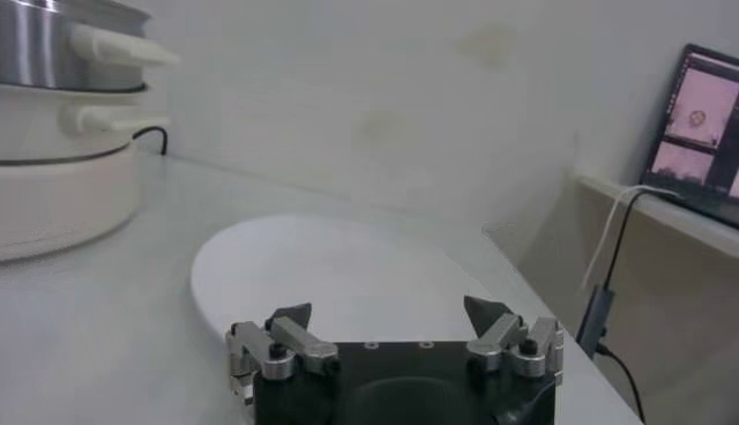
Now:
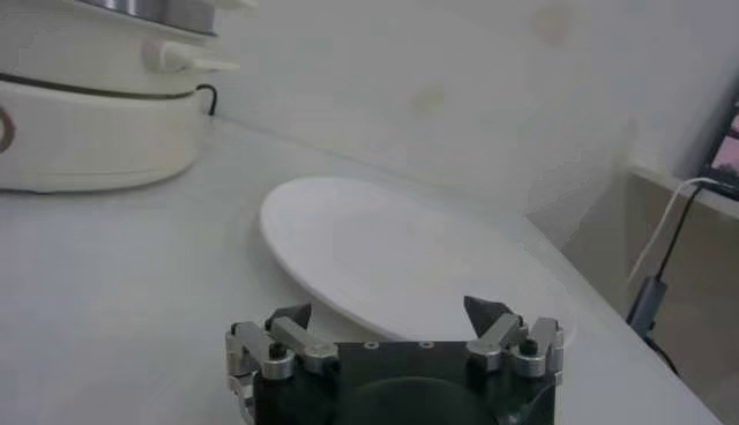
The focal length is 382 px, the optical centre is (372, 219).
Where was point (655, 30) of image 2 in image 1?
[585, 48]
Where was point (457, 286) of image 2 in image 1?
[399, 319]
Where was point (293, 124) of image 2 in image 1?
[246, 159]
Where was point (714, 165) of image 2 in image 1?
[653, 170]
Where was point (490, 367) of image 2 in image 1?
on the gripper
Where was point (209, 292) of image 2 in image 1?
[136, 356]
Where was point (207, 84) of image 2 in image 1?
[153, 126]
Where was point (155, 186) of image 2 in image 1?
[92, 243]
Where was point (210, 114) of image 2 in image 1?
[162, 154]
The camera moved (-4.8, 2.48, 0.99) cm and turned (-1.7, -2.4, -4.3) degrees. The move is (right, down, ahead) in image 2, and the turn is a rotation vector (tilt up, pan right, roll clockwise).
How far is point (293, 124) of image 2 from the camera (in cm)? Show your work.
Match in image 1: (246, 159)
Lens distortion: small
With the camera's turn undone = (246, 159) rotated by (1.7, 2.4, 4.3) degrees = (268, 140)
Parallax in x = 268 − 293 = -25 px
Pixels from centre = 268 − 372 = -104 px
Depth = (focal length × move right − pixels from centre × move ahead) / parallax = (382 × (-4.8) − (-104) × 0.99) / (-25) = (-1833.6 − (-102.96)) / (-25) = -1730.64 / (-25) = 69.2 cm
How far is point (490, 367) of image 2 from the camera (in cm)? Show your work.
Match in image 1: it moves with the camera, so can't triangulate
Estimated depth ≈ 14.6 cm
